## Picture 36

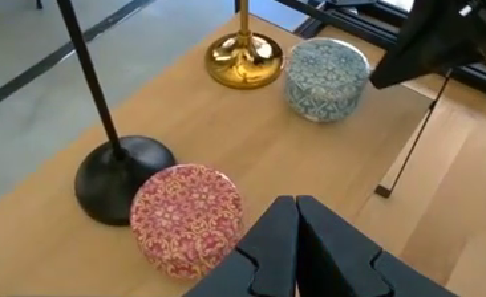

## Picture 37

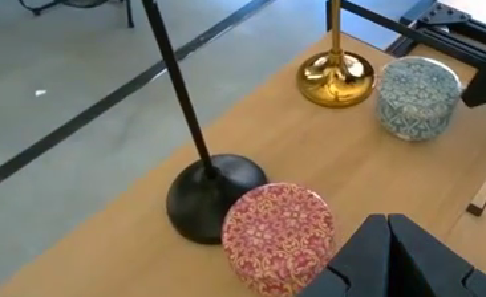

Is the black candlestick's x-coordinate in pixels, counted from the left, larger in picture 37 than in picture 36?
Yes.
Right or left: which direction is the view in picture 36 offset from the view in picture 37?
Right.
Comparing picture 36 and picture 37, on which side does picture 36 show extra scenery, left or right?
Right.
